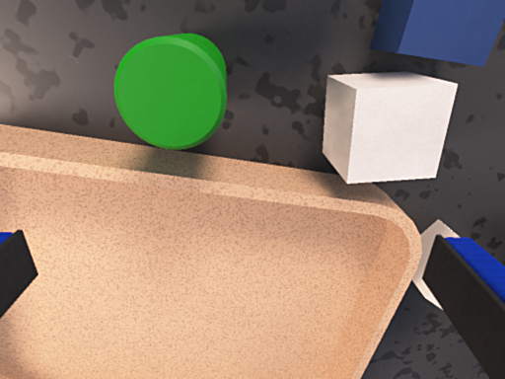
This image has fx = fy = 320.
**Question:** How should the TCP move, along its own three axes, to reach the block at (x=439, y=29)?
**Answer:** 6.7 cm right, then 5.2 cm up, then 5.1 cm forward.

**Question:** distance from fingertips to the block at (x=386, y=125)?
**Answer:** Around 6.9 cm.

**Question:** Robot: what's my move to the tray at (x=194, y=265) in my own frame, on all axes?
**Answer:** 2.4 cm left, then 5.8 cm down, then 6.6 cm forward.

